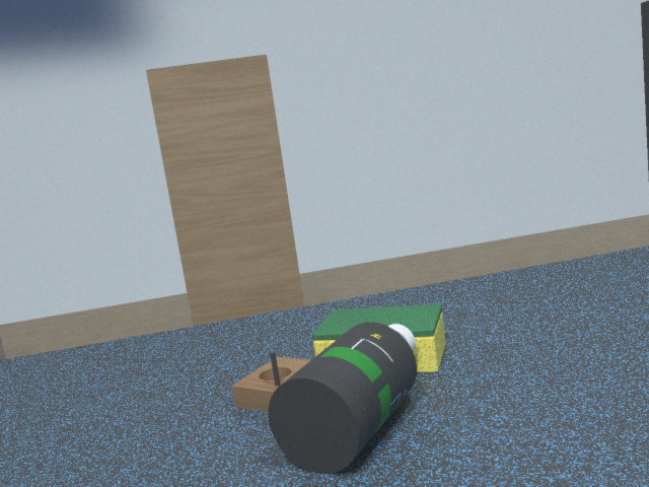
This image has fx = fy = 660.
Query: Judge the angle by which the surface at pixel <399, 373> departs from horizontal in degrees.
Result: 79 degrees
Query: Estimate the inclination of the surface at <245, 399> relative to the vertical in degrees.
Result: 0 degrees
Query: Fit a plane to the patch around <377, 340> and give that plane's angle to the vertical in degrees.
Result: 61 degrees
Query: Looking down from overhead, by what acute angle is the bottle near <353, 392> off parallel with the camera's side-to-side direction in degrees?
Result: 62 degrees
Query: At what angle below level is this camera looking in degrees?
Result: 11 degrees
